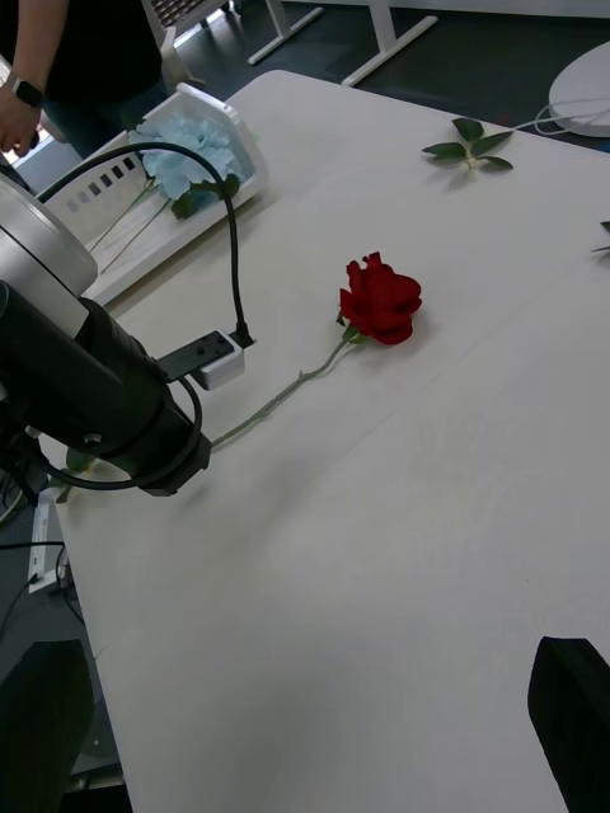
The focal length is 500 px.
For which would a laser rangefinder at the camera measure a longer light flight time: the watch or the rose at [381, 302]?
The watch.

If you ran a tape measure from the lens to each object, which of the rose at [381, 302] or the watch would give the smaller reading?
The rose.

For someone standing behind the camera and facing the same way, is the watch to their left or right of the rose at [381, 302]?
Left.

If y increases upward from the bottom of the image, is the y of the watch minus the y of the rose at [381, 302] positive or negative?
Positive.

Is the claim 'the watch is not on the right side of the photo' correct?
Yes.

